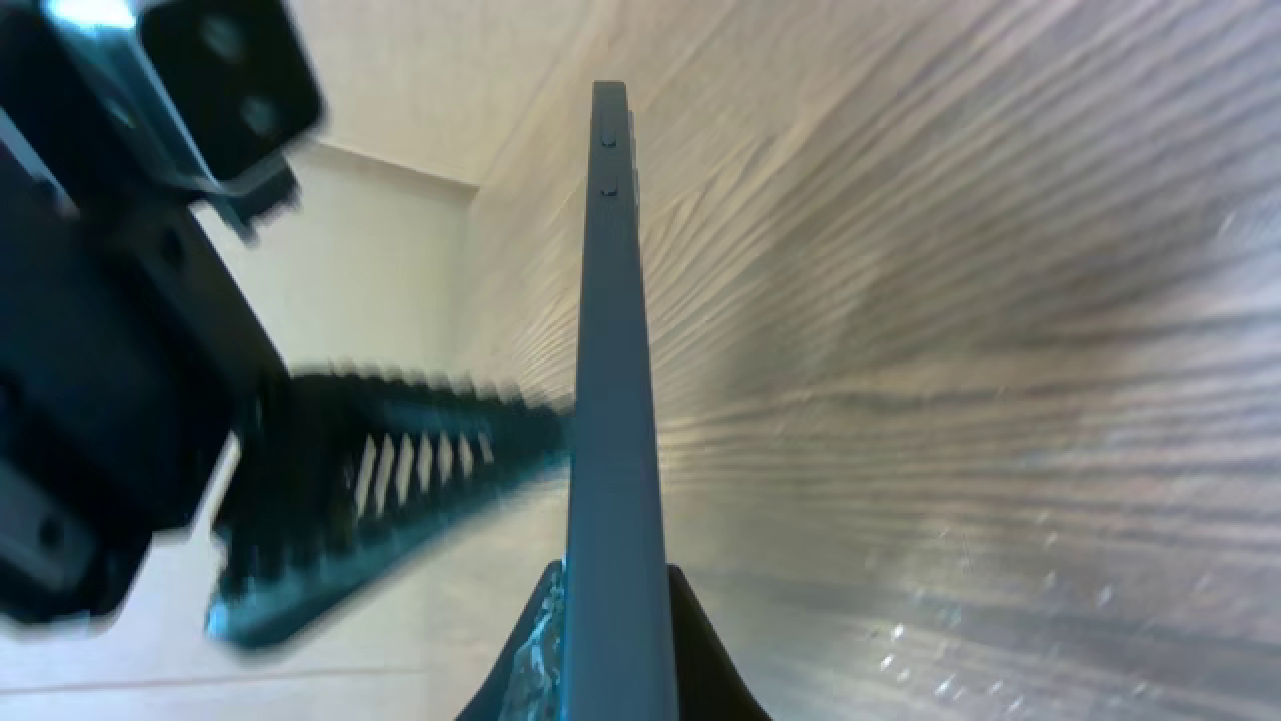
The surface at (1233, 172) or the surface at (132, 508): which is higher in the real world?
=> surface at (132, 508)
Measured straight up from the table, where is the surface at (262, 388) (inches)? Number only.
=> 7.2
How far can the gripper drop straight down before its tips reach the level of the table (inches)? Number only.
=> 5.1
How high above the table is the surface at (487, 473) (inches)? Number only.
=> 5.4
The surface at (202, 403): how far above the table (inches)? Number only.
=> 7.7
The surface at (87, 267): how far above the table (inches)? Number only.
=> 8.4
